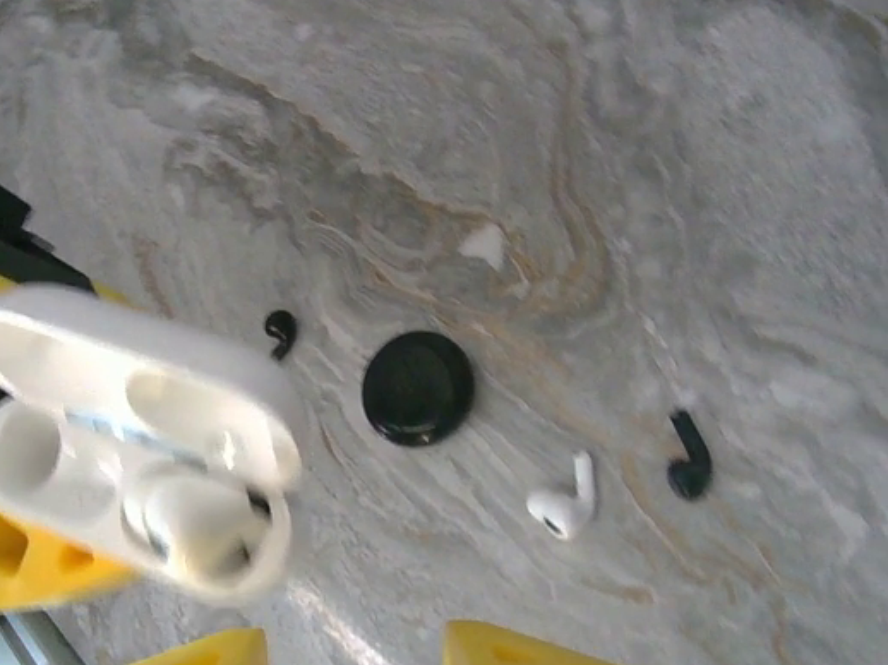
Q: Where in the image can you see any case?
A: <122, 446>
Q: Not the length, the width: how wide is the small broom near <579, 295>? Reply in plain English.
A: This photo doesn't show any small broom.
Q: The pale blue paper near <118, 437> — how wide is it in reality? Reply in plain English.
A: No pale blue paper in view, so I can't say.
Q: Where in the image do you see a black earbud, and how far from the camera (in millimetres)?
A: <686, 455>, 235 mm
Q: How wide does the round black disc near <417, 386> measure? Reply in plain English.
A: It's about 48 mm across.
